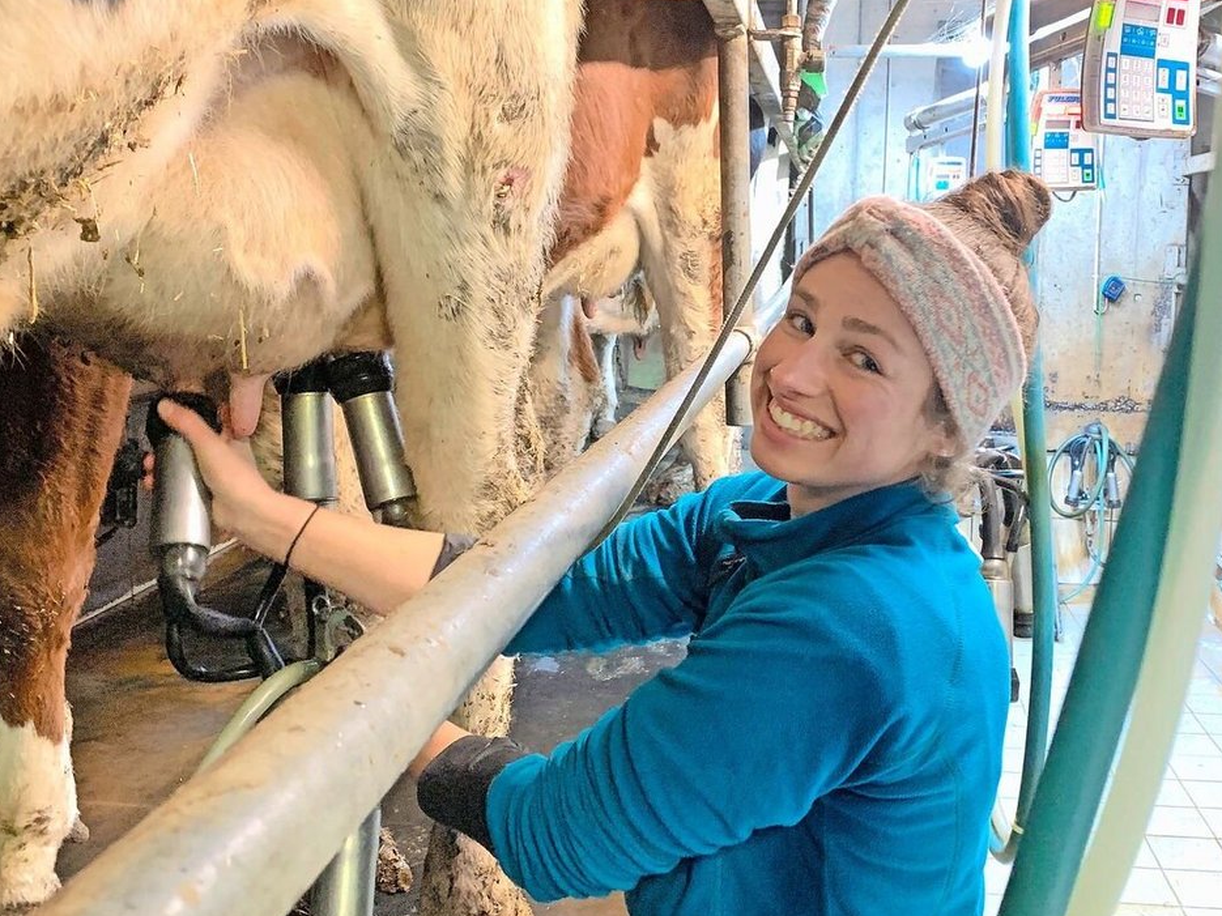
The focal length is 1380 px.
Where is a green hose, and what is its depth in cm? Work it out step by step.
Position in the image: (259, 704)
Edge pixels: (196, 767), (315, 660)
Size in the image = √((315 - 196)² + (767 - 660)²) = 160 px
Actual size ≈ 15.1 cm
Distance = focal length · actual size / size in the image = 1380 · 15.1 / 160 = 130.2 cm
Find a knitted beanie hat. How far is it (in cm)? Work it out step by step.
Position in the image: (956, 282)
Edge pixels: (925, 205), (1003, 412)
Size in the image = √((1003 - 925)² + (412 - 205)²) = 221 px
Actual size ≈ 20.9 cm
Distance = focal length · actual size / size in the image = 1380 · 20.9 / 221 = 130.5 cm
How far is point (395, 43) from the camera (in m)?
1.682
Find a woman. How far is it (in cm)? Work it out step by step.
Position in the image: (771, 614)
Edge pixels: (557, 895), (1046, 194)
Size in the image = √((1046 - 557)² + (895 - 194)²) = 855 px
Actual size ≈ 78.2 cm
Distance = focal length · actual size / size in the image = 1380 · 78.2 / 855 = 126.2 cm
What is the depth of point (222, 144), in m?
1.646
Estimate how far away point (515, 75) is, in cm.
177.8
